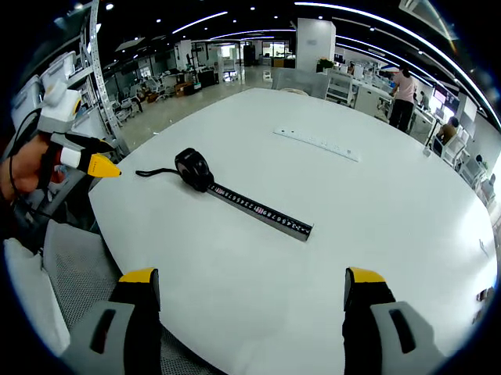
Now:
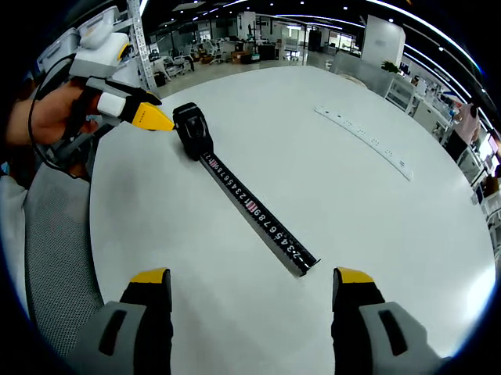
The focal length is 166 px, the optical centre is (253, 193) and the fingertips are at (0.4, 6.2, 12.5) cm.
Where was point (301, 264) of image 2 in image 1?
[304, 232]
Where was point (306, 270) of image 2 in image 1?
[308, 234]
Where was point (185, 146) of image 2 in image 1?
[191, 183]
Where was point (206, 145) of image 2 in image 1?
[208, 179]
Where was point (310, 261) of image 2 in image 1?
[309, 228]
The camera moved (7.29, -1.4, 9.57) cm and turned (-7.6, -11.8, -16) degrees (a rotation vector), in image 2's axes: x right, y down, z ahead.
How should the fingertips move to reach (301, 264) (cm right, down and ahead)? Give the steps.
Match in image 1: (304, 232)
Lens distortion: too large to triangulate
Depth by eye ≈ 15.8 cm
Right of the camera ≈ 5.0 cm
Down from the camera ≈ 7.5 cm
From the fingertips = (right, down, depth) - fingertips = (5.0, 7.5, 15.8) - (0.4, 6.2, 12.5) = (4.6, 1.3, 3.3) cm
Between the fingers? no
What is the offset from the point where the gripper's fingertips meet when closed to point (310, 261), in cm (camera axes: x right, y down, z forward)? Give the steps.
Match in image 1: (309, 228)
Lens distortion: too large to triangulate
Depth by eye ≈ 15.9 cm
Right of the camera ≈ 6.1 cm
Down from the camera ≈ 7.2 cm
From the fingertips = (right, down, depth) - fingertips = (6.1, 7.2, 15.9) - (0.4, 6.2, 12.5) = (5.7, 1.0, 3.4) cm
Between the fingers? no
